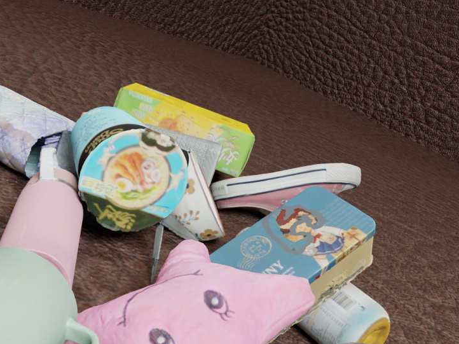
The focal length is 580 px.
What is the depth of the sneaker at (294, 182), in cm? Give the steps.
Edge pixels: (215, 201), (361, 177)
Real span across the view ≈ 21.7 cm
Span in pixels = √((361 - 215)² + (201 - 177)²) = 148 px
Depth = focal length × real span / span in pixels = 580 × 21.7 / 148 = 85.0 cm
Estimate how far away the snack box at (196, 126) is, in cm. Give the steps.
Edge pixels: (115, 100), (250, 154)
Real span across the view ≈ 22.9 cm
Span in pixels = √((250 - 115)² + (154 - 100)²) = 145 px
Depth = focal length × real span / span in pixels = 580 × 22.9 / 145 = 91.6 cm
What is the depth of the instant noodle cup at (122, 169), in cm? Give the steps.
Edge pixels: (116, 107), (116, 231)
Real span across the view ≈ 12.9 cm
Span in pixels = 231 - 107 = 124 px
Depth = focal length × real span / span in pixels = 580 × 12.9 / 124 = 60.3 cm
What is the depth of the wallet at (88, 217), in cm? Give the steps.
Edge pixels: (61, 131), (114, 237)
Real span across the view ≈ 13.7 cm
Span in pixels = √((114 - 61)² + (237 - 131)²) = 119 px
Depth = focal length × real span / span in pixels = 580 × 13.7 / 119 = 66.8 cm
